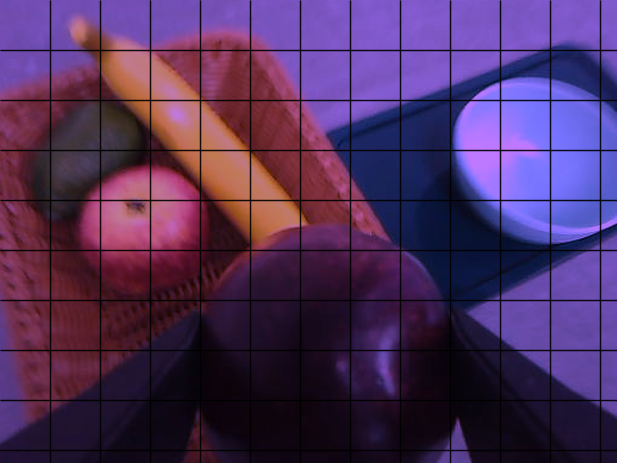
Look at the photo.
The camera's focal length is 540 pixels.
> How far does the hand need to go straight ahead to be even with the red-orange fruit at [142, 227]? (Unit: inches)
6.3
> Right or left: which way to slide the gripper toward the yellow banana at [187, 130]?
left
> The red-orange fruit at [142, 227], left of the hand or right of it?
left
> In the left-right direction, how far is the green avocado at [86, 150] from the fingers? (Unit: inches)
left 5.7
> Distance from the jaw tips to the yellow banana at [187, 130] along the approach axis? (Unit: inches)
8.8
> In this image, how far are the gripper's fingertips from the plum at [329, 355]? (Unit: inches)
1.2
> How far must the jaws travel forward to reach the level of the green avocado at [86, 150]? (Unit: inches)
8.2
